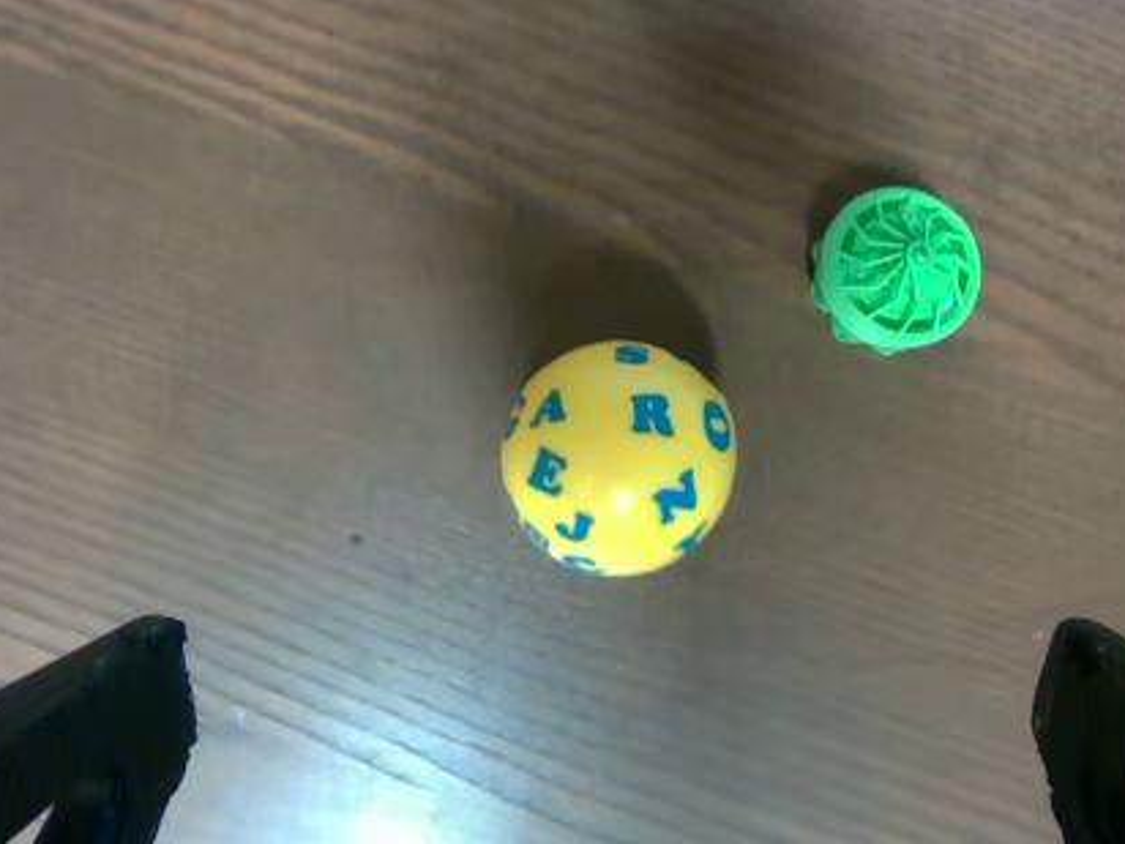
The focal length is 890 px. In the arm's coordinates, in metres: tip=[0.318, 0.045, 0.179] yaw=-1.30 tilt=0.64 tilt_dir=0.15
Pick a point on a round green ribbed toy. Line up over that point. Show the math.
Round green ribbed toy: pixel (896, 252)
Going straight down, the gripper lands at: (543, 568)
Error right in the image ~ 0.107 m
Error up in the image ~ 0.099 m
Image right, in the arm's axes = (cos(yaw), sin(yaw)) = (cos(-1.30), sin(-1.30)) = (0.267, -0.964)
Image up, in the arm's axes = (-sin(yaw), cos(yaw)) = (0.964, 0.267)
Move = error right * image right + error up * image up = 0.107 * (0.267, -0.964) + 0.099 * (0.964, 0.267) = (0.124, -0.077) m
Goal = tip + move = (0.318, 0.045) + (0.124, -0.077) = (0.442, -0.032) m
Distance to move = sqrt(0.124**2 + (-0.077)**2) = 0.146 m
Lined up before the move (within 0.02 m)? 0.146 >= 0.02, so no
